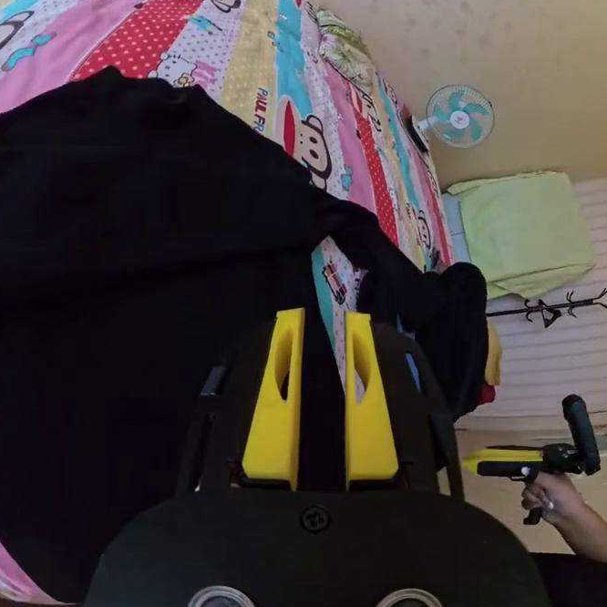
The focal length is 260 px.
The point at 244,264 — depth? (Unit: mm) 301 mm.
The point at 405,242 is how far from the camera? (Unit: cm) 72.8 cm.
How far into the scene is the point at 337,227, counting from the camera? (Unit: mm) 451 mm.
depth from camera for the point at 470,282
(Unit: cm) 43.7 cm.
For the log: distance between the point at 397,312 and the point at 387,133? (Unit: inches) 32.4 in.
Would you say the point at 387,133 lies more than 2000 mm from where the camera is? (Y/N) N.
